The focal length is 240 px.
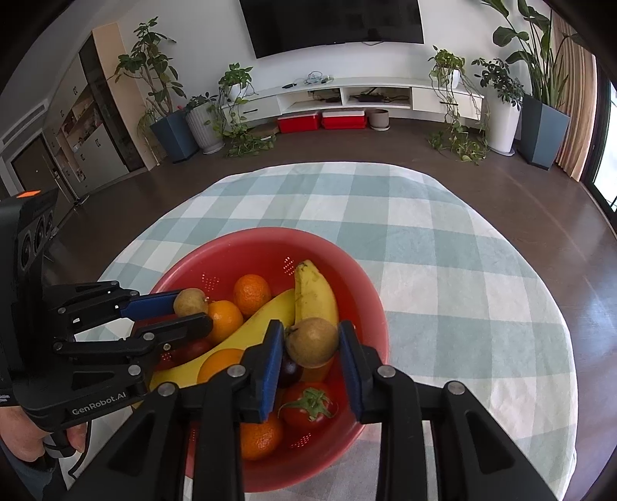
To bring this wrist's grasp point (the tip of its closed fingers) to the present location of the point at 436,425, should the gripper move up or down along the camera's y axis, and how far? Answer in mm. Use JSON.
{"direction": "down", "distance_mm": 17}

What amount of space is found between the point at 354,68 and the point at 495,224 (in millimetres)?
1573

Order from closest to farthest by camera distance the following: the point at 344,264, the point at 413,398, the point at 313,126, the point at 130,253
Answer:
the point at 413,398 → the point at 344,264 → the point at 130,253 → the point at 313,126

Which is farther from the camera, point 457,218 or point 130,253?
point 130,253

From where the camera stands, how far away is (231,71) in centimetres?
136.3

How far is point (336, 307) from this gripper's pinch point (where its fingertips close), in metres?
0.032

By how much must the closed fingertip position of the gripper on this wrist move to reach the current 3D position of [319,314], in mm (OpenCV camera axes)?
(5, -7, 21)

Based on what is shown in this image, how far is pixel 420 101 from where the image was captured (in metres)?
1.168

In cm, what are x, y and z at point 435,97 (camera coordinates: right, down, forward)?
(83.5, -113.2, 109.5)

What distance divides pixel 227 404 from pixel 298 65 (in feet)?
7.182

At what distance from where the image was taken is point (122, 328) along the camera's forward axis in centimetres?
22.3

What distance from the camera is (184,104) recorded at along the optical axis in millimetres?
1694

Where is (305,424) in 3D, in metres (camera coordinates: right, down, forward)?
(-0.002, 0.081, 0.103)

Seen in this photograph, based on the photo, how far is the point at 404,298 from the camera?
0.193 m

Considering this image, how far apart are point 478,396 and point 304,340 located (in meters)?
0.147

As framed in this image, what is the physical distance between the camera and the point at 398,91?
1.357 m

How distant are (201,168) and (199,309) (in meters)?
2.024

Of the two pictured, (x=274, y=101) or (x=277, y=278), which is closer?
(x=277, y=278)

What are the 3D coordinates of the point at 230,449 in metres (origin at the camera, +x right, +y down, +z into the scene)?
(-0.019, 0.045, 0.043)

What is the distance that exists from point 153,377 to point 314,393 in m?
0.100

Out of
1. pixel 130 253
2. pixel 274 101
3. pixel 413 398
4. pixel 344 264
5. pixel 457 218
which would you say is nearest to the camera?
pixel 413 398

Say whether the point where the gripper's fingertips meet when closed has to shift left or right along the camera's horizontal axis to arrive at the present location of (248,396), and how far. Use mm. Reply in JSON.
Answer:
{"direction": "left", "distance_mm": 21}

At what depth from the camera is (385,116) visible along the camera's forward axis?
4.833ft

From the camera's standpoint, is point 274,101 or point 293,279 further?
point 274,101

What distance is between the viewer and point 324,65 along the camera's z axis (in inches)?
54.75

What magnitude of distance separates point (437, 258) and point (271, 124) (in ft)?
7.035

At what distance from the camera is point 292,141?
65.85 inches
